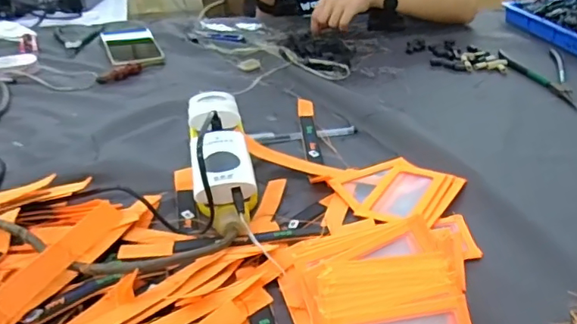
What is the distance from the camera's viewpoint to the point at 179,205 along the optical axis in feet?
1.786

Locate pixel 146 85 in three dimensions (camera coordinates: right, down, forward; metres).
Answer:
(-0.198, -0.109, 0.811)

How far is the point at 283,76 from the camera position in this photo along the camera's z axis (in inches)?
31.52

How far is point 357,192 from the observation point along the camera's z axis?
1.758 feet

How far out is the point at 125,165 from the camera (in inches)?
24.09

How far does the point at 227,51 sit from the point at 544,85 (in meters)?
0.522

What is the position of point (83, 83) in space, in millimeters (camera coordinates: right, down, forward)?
(-283, -110, 818)

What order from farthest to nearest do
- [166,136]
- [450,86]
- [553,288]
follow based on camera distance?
[450,86] > [166,136] > [553,288]

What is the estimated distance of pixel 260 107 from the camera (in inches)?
28.75

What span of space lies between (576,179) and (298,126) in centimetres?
34.6

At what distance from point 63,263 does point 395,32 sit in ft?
2.442

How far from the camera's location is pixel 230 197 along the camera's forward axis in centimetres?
47.6

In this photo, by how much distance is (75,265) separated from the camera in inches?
16.92

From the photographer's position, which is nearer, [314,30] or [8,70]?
[8,70]

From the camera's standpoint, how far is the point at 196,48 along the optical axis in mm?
917

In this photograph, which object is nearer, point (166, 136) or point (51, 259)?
point (51, 259)

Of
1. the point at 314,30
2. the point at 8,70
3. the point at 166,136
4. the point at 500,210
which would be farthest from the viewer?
the point at 314,30

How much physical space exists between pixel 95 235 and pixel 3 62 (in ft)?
1.718

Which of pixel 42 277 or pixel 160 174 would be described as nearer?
pixel 42 277

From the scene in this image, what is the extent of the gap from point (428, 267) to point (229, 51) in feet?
2.015

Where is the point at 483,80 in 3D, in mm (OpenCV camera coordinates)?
(315, -133, 780)

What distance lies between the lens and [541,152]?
0.565 m

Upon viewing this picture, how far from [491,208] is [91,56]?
27.11 inches
